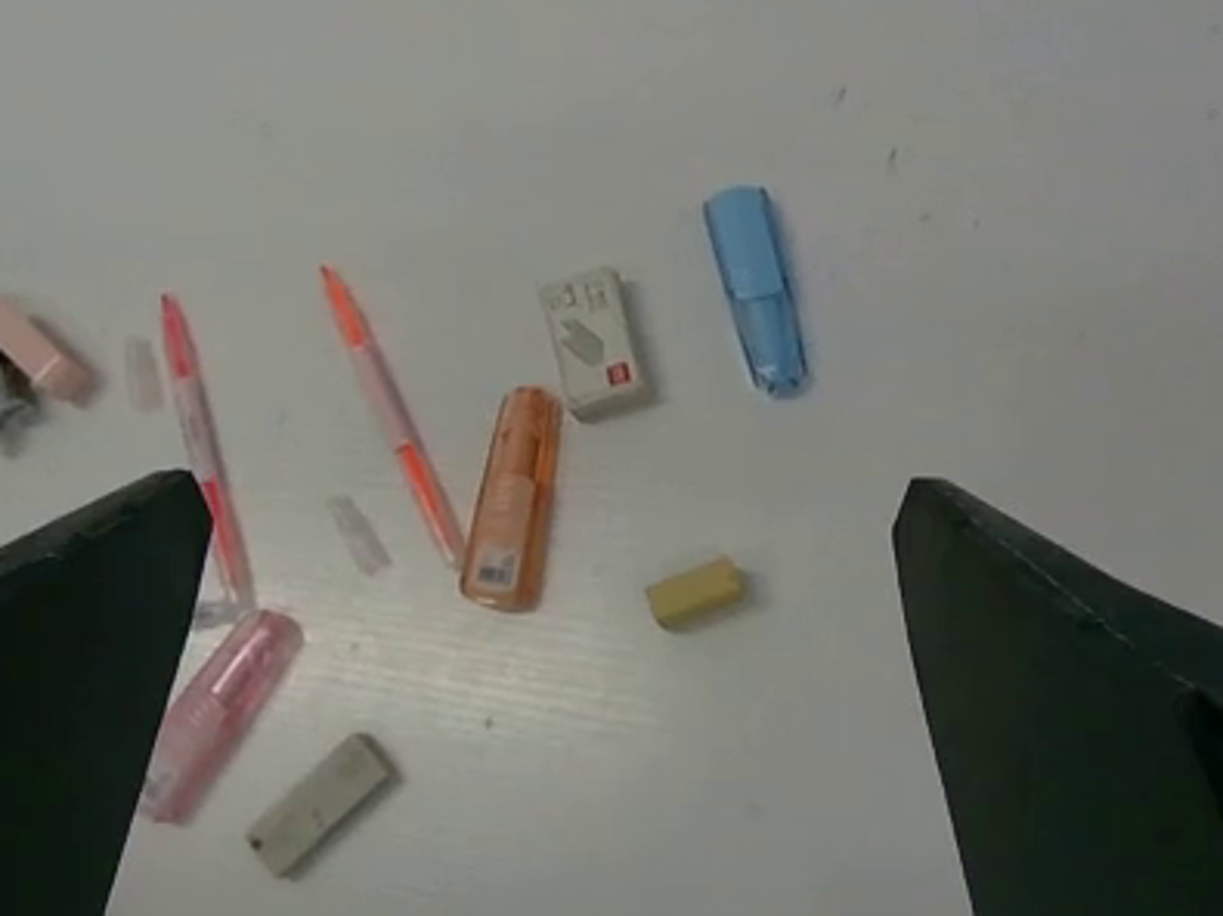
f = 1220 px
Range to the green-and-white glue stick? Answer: I don't see the green-and-white glue stick anywhere in the frame.
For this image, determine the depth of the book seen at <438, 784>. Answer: I don't see the book anywhere in the frame.
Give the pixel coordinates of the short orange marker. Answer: <515, 496>
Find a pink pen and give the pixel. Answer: <193, 428>
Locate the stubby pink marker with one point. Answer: <224, 710>
